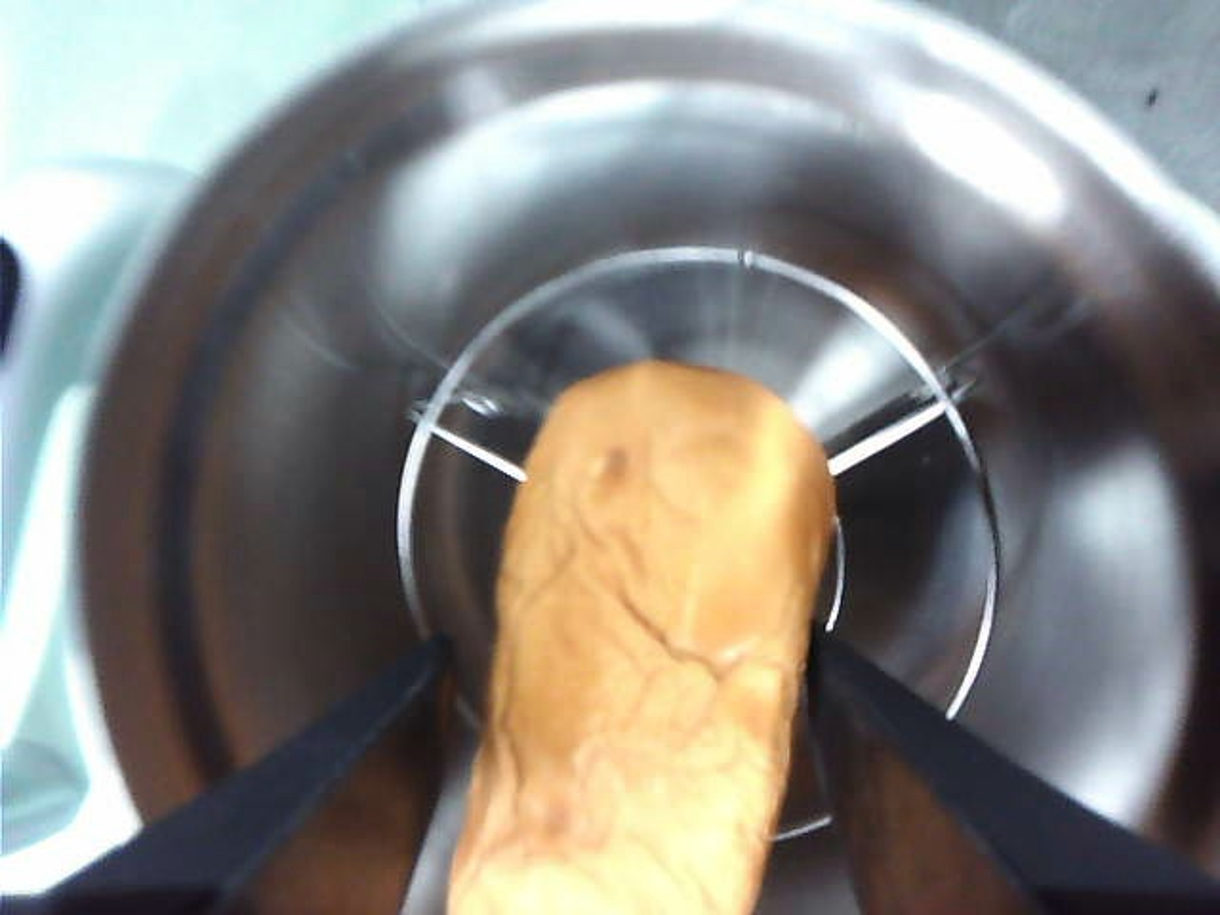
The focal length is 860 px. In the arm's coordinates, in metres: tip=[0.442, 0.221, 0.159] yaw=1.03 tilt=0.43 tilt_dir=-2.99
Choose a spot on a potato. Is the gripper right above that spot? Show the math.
Potato: pixel (649, 631)
Spot straight below the gripper: (632, 660)
Gap right in the picture ≈ 0.007 m
Gap up in the picture ≈ 0.009 m
Picture right, in the arm's axes = (cos(yaw), sin(yaw)) = (cos(1.03), sin(1.03)) = (0.515, 0.857)
Picture up, in the arm's axes = (-sin(yaw), cos(yaw)) = (-0.857, 0.515)
Move = gap right * picture right + gap up * picture up = 0.007 * (0.515, 0.857) + 0.009 * (-0.857, 0.515) = (-0.004, 0.011) m
Goal = tip + move = (0.442, 0.221) + (-0.004, 0.011) = (0.438, 0.232) m
Distance to move = sqrt((-0.004)^2 + 0.011^2) = 0.012 m
Lined up (within 0.02 m)? 0.012 < 0.02, so yes
